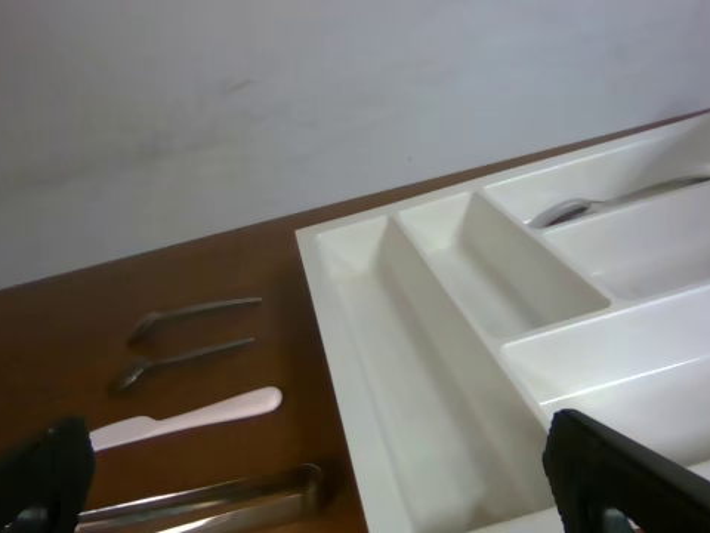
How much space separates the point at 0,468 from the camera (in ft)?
0.219

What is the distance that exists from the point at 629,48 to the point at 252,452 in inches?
23.91

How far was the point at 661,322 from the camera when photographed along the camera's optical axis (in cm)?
28.9

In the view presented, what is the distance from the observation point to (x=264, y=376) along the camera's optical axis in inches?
14.31

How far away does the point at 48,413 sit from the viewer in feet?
1.233

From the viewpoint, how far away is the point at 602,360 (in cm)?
29.3

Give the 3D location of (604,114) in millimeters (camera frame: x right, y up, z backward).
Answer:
(311, 190, -619)

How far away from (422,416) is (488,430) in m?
0.043

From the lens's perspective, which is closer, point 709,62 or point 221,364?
point 221,364

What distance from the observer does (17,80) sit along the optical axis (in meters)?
0.489

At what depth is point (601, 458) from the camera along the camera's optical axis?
80mm

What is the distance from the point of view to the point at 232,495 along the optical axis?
0.904 ft

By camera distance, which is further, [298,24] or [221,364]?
[298,24]

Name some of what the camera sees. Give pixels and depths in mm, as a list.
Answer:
- spoons [194, 310]: 459 mm

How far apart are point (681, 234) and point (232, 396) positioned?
36.7cm

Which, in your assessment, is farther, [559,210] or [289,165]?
[289,165]

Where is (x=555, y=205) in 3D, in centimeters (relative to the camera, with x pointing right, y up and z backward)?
(19.2, 5.9, -47.4)

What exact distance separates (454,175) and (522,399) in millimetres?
425
